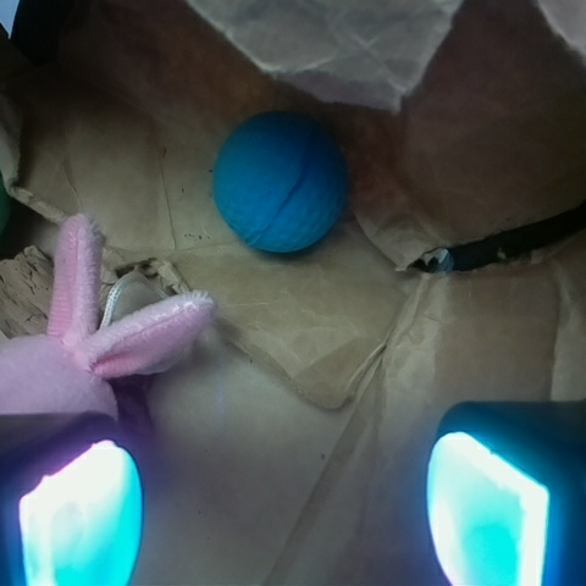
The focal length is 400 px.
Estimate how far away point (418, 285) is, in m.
0.125
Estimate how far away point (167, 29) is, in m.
0.123
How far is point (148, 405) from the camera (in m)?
0.119
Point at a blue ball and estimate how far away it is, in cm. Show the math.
Position in the image: (278, 182)
Edges: (280, 112), (280, 253)
Apparent size = 253 − 112 = 141 px
Physical size ≈ 3.9 cm
Depth = focal length × physical size ÷ apparent size = 400 × 3.9 ÷ 141 = 11.1 cm
